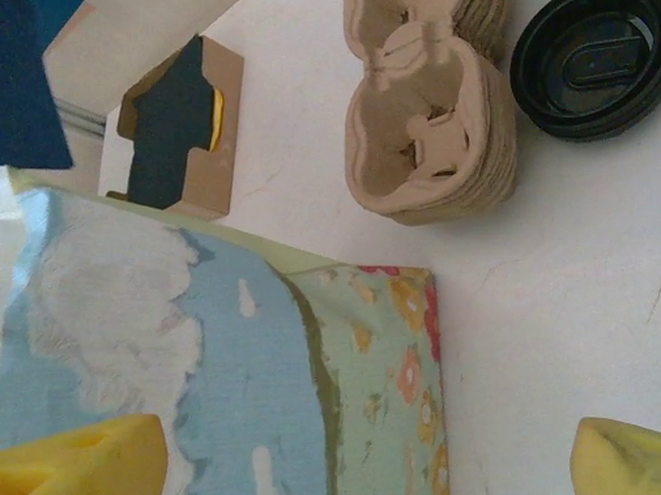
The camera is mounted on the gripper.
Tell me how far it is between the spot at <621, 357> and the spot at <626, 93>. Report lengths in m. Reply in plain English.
The real-world distance between the spot at <621, 357> and the spot at <626, 93> is approximately 0.146 m.

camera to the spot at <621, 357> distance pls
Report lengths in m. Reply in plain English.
The camera sees the spot at <621, 357> at a depth of 0.278 m.

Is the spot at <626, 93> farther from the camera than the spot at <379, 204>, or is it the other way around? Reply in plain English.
Between the spot at <626, 93> and the spot at <379, 204>, the more distant from the lens is the spot at <379, 204>.

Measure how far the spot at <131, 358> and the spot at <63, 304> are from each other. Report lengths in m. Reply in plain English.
A string stretched from the spot at <131, 358> to the spot at <63, 304> would measure 0.029 m.

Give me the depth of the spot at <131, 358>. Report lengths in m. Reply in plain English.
The spot at <131, 358> is at a depth of 0.186 m.

